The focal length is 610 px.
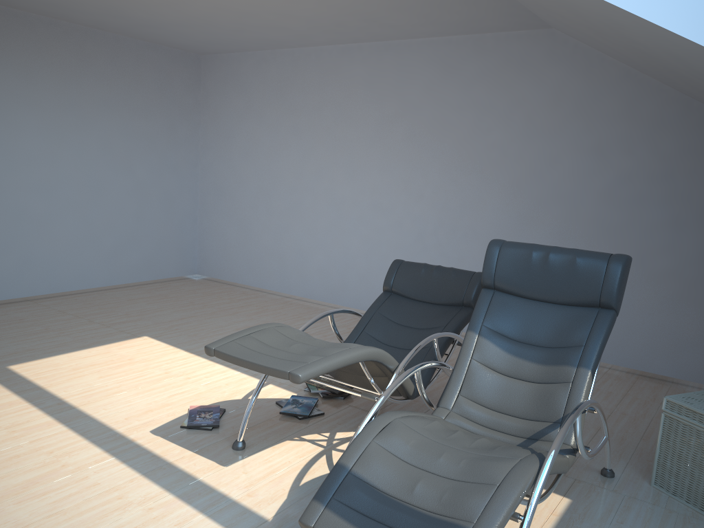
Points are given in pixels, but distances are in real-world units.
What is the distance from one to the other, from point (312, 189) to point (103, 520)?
4.89 meters

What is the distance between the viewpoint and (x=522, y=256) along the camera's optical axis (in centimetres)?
331

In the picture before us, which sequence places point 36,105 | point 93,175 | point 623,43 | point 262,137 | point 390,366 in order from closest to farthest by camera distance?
point 390,366 → point 623,43 → point 36,105 → point 93,175 → point 262,137

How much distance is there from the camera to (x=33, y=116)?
627 cm

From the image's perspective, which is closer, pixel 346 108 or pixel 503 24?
pixel 503 24

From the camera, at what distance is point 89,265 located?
23.0 feet

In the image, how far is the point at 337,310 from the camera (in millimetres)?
4038

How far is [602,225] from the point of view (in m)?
5.31

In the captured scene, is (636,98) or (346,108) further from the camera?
(346,108)

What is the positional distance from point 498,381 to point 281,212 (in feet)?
15.6

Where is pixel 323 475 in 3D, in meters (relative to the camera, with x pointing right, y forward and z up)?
(-0.15, 3.19, -1.11)

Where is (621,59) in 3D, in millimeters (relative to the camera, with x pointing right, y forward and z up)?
(2135, 4837, 1623)

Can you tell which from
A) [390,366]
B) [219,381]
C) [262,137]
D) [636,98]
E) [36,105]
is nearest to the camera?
[390,366]

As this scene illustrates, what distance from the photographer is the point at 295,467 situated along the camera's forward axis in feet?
10.7

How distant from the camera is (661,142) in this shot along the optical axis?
500 centimetres

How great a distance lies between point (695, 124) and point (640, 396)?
219 centimetres

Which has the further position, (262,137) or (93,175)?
(262,137)

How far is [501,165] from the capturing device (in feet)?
19.0

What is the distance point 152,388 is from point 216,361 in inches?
28.4

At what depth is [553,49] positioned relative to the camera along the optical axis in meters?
5.42

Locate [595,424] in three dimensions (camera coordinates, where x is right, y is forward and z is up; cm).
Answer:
(164, 410, -108)

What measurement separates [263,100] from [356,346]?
504cm

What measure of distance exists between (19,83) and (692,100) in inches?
244
